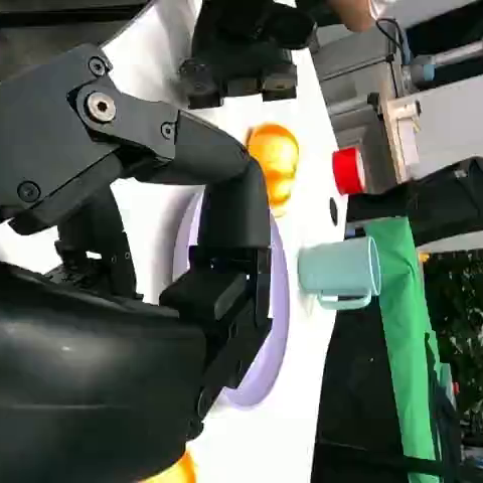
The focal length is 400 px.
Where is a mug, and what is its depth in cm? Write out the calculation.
Location: (343, 269)
Opposite edges: (300, 281), (379, 270)
Apparent span = sqrt((379 - 300)^2 + (281 - 270)^2) = 80 px
Actual span: about 11.1 cm
Depth = focal length * actual span / apparent span = 400 * 11.1 / 80 = 55.5 cm
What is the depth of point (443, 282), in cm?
347.1
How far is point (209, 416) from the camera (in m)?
0.309
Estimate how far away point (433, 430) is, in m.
0.899
